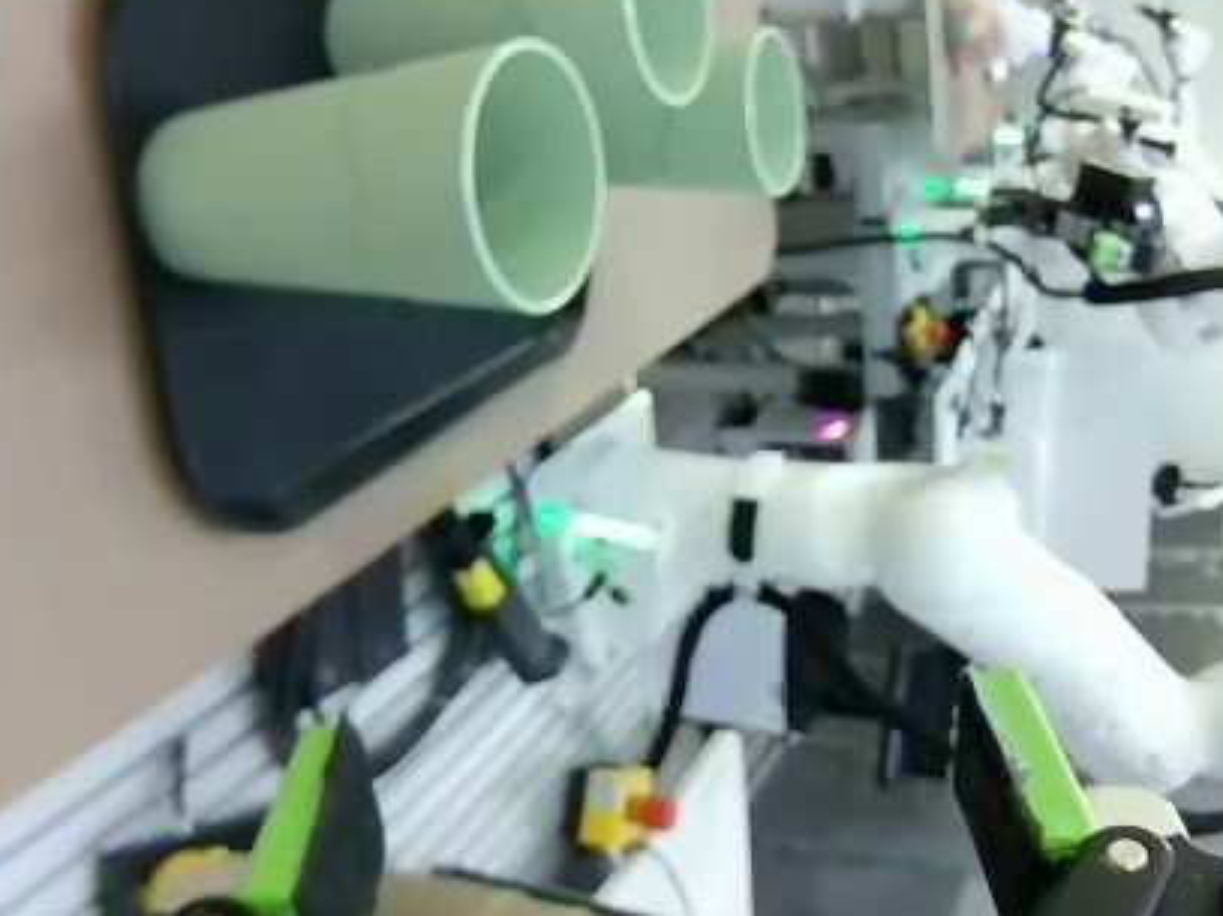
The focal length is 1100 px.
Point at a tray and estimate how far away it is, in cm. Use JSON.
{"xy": [292, 394], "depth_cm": 46.8}
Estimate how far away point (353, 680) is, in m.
0.708
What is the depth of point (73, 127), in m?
0.363
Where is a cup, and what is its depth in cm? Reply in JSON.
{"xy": [440, 178], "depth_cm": 31.0}
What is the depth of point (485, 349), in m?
0.603
